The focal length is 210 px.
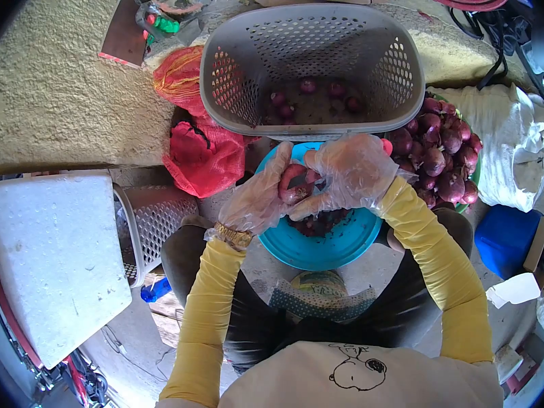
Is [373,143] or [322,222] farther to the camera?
[322,222]

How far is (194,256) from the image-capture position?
11.29 inches

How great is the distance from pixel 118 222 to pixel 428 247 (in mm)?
1002

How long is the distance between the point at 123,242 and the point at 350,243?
926mm

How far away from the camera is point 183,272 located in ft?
0.960

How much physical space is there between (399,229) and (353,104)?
552mm

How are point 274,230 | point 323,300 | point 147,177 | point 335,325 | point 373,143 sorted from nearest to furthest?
point 373,143 < point 335,325 < point 323,300 < point 274,230 < point 147,177

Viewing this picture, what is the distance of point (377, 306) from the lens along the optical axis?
0.346 meters

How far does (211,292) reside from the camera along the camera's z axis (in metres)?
0.267

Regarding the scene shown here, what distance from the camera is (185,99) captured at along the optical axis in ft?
1.574

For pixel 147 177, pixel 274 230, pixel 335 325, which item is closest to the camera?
pixel 335 325

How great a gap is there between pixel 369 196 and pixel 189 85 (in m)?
0.520

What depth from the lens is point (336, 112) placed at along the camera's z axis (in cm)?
68.7

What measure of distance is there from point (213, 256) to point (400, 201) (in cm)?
25.1

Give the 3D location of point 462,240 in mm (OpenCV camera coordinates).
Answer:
(293, 56, 220)

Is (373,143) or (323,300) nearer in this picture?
(373,143)

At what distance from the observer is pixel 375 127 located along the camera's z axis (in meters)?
0.317

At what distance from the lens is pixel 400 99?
37.0 centimetres

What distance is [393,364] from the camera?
17.2 cm

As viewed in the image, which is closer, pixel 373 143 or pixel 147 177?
pixel 373 143

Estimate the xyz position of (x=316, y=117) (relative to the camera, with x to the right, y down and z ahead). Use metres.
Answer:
(0.161, -0.314, 0.702)

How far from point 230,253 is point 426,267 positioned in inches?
10.58

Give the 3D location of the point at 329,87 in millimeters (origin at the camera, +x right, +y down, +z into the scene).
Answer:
(202, -418, 653)
